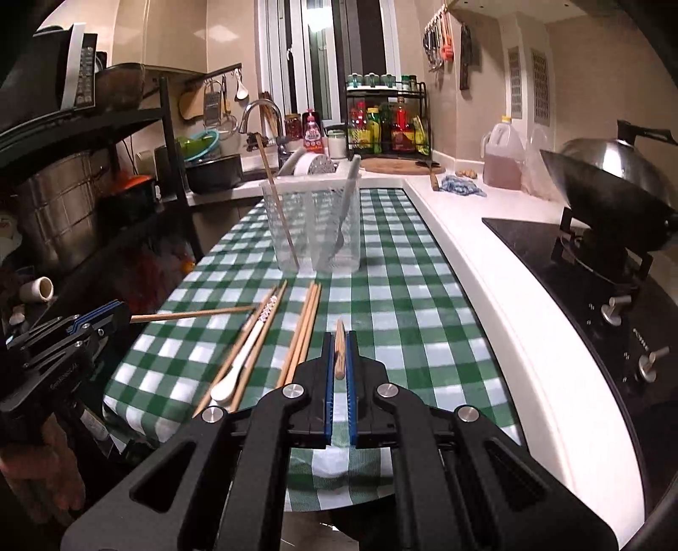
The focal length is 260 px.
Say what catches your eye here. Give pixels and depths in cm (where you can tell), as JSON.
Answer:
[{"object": "white counter", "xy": [500, 271], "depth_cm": 30.0}, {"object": "green checked tablecloth", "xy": [394, 305], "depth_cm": 34.7}, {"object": "white spoon", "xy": [225, 388], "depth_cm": 23.5}, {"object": "clear holder", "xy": [316, 223]}]

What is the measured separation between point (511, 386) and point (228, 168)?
93.7 cm

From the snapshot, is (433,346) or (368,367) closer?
(368,367)

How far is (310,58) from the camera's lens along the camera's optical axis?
1068 mm

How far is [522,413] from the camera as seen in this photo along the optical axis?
16.7 cm

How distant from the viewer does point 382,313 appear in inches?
13.22

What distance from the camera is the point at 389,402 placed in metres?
0.07

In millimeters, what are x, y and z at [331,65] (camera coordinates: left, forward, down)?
(41, 1083, -1165)

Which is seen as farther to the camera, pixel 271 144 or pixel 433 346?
pixel 271 144

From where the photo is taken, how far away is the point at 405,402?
0.07m

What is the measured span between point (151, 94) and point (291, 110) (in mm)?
846

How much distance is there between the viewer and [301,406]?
7.4cm

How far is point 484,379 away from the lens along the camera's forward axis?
0.23 m

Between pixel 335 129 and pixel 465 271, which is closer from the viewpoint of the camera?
pixel 465 271

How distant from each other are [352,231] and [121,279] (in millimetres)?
768

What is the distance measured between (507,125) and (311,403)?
0.93 m

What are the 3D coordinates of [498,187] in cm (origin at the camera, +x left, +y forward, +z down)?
(-53.1, 70.7, -30.0)

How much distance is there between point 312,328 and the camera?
0.32m
